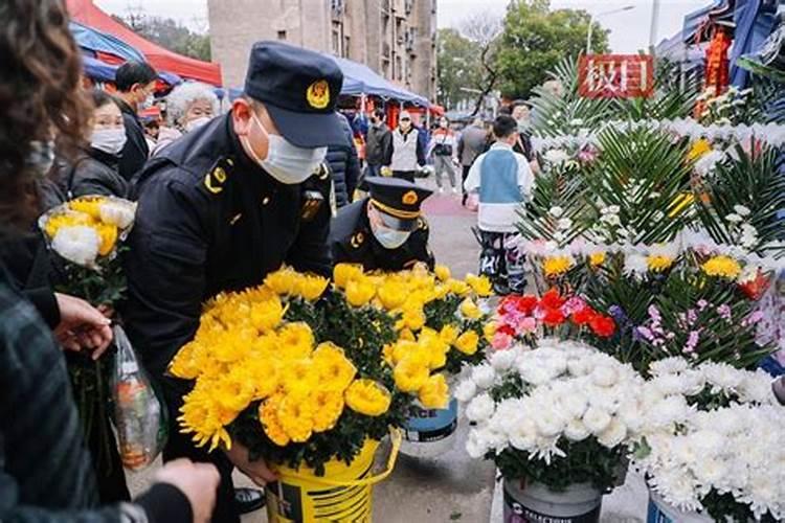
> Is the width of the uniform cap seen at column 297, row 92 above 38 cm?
No.
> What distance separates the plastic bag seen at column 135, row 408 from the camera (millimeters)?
1608
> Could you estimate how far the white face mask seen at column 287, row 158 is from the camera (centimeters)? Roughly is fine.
169
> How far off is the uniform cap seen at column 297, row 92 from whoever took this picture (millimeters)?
1659
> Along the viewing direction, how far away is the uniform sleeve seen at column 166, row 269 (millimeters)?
1594
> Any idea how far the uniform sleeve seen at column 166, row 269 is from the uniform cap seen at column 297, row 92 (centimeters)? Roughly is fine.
43
